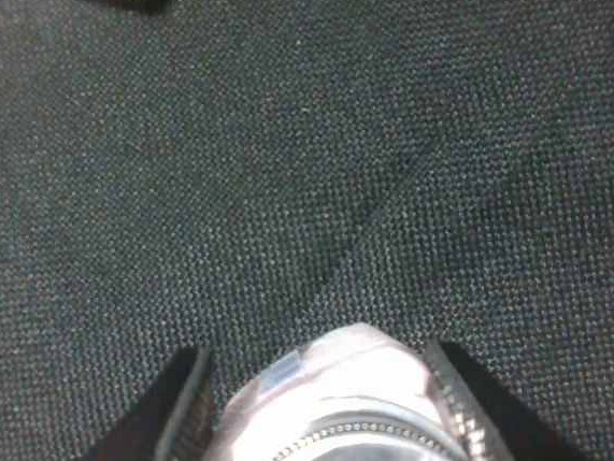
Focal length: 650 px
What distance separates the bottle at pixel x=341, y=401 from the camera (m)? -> 0.093m, roughly.
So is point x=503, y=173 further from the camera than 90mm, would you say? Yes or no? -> Yes
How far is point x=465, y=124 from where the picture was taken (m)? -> It's roughly 0.161m from the lens.
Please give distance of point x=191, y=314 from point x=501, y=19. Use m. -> approx 0.105m
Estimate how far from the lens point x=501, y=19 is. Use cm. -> 16.3cm.
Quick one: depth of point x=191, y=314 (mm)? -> Looks like 159mm.
